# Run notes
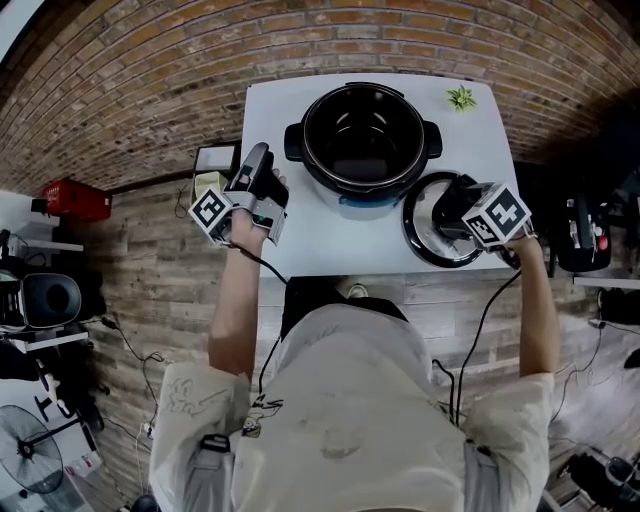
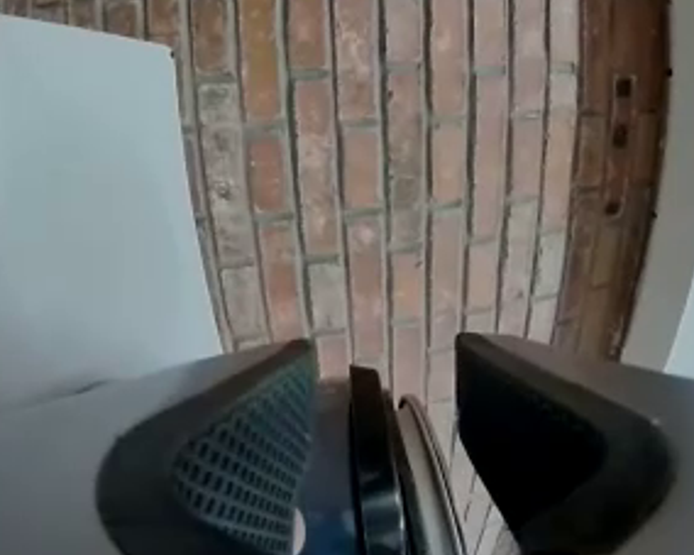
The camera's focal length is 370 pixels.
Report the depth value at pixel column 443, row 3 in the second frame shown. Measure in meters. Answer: 0.35
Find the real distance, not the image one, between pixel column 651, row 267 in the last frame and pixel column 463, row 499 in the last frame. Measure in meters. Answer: 0.65
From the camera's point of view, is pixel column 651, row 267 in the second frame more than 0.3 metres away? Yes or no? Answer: yes
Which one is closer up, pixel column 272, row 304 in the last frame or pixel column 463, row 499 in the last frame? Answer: pixel column 272, row 304 in the last frame
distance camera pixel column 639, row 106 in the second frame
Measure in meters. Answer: 0.43
